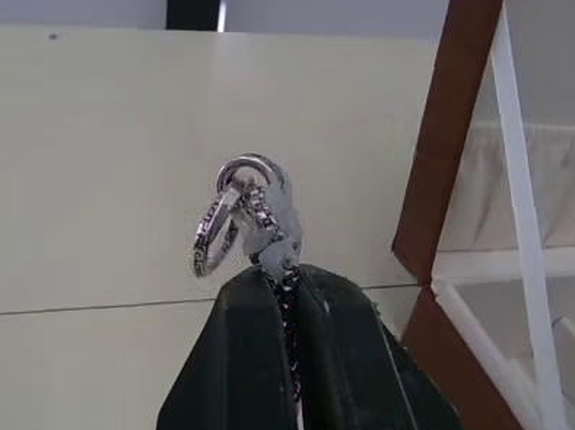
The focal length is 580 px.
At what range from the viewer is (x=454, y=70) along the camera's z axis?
0.21 m

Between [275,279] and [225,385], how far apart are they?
0.03m

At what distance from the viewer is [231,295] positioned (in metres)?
0.08

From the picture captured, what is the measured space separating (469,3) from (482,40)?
0.01 m

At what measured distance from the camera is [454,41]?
211mm

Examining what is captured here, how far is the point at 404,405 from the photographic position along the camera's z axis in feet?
0.21

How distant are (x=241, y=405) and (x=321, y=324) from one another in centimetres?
1.8

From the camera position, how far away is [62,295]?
0.27 metres

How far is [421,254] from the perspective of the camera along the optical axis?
247 mm

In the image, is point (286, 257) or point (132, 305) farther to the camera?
point (132, 305)

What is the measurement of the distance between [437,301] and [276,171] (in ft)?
0.47

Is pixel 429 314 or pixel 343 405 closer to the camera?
pixel 343 405

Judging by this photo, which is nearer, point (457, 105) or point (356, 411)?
point (356, 411)

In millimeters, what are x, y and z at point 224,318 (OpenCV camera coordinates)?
(-8, 13, 74)

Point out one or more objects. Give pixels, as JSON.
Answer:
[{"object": "thin silver chain", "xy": [259, 216]}]

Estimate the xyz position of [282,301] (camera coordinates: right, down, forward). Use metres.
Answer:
(-0.001, 0.013, 0.090)

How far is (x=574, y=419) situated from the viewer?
0.25 metres

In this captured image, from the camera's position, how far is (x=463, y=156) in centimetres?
24.4
